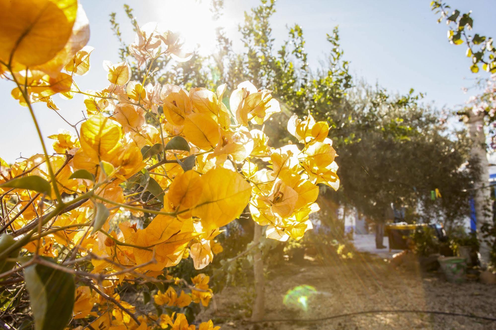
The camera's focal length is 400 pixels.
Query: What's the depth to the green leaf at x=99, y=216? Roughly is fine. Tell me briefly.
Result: Estimated at 48 cm.
